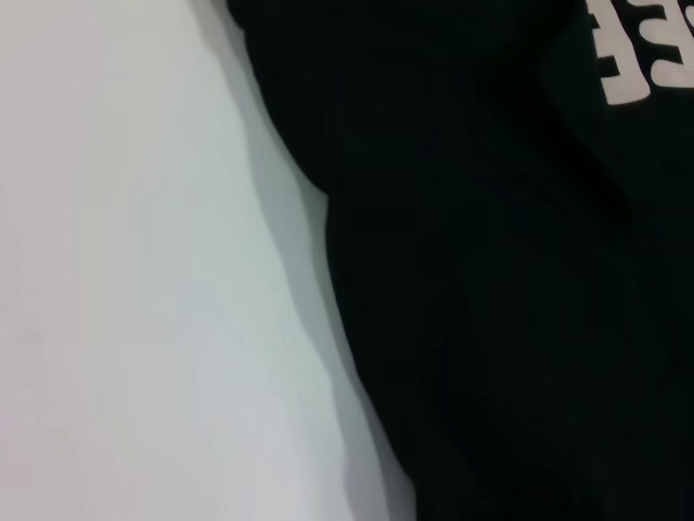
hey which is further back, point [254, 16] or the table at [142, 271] From the camera's viewpoint, the farther of point [254, 16] and the table at [142, 271] is point [254, 16].
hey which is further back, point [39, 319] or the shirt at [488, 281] From the camera's viewpoint, the farther of point [39, 319] and the shirt at [488, 281] is the shirt at [488, 281].
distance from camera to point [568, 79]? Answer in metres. Point [568, 79] appears at a camera distance of 0.255 metres.
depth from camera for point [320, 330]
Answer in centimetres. From the viewpoint of this photo, point [320, 330] is 20.7 centimetres away.
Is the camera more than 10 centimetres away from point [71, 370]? yes
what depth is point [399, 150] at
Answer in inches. The distance between the lens and point [399, 150] is 8.9 inches.
